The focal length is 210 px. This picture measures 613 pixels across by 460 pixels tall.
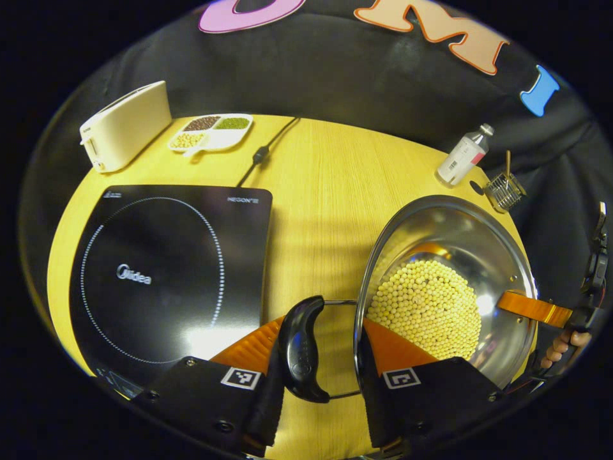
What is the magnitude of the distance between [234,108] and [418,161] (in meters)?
0.452

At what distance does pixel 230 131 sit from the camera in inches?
12.93

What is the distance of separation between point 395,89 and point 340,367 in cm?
55.5

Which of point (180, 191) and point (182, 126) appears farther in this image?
point (182, 126)

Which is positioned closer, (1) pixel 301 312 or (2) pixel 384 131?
(1) pixel 301 312

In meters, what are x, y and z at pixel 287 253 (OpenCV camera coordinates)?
(-0.022, 0.030, 0.232)

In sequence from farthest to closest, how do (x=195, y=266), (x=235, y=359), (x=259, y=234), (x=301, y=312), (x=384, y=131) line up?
(x=384, y=131) → (x=259, y=234) → (x=195, y=266) → (x=301, y=312) → (x=235, y=359)

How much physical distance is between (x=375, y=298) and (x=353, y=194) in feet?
0.588

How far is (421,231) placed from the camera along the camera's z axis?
0.176 m

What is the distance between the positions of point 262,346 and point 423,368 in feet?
0.278

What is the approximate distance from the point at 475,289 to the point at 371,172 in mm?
272

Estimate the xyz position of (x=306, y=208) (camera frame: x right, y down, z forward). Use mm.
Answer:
(0, -32, 270)

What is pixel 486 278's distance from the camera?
175mm

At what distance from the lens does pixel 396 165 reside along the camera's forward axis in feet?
1.184

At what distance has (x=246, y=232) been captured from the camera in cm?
18.9

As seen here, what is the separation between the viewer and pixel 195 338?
0.129 meters

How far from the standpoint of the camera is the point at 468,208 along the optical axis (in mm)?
157

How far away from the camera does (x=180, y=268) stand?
15.9 centimetres

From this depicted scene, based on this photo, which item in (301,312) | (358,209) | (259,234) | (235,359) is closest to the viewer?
(235,359)

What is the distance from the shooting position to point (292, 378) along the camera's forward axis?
7.8 cm

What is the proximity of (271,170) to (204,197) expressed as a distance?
5.15 inches

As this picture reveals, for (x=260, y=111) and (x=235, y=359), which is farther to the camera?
(x=260, y=111)

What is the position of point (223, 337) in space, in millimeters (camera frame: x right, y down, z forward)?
(-70, 97, 134)
